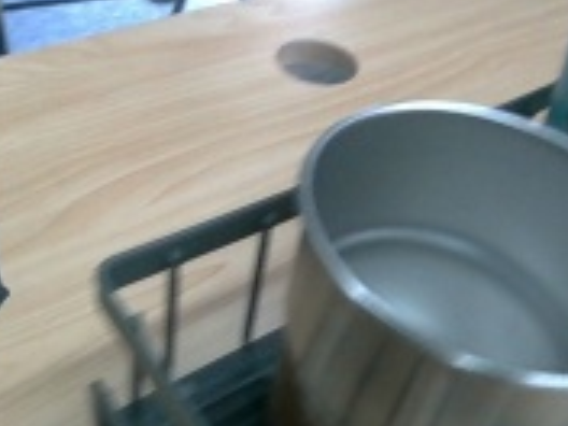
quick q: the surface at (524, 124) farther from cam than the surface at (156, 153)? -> no
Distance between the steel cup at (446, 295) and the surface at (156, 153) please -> About 0.191 m, straight-line.
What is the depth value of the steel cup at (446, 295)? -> About 0.190 m from the camera.
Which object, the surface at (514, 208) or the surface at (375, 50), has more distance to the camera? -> The surface at (375, 50) is deeper.
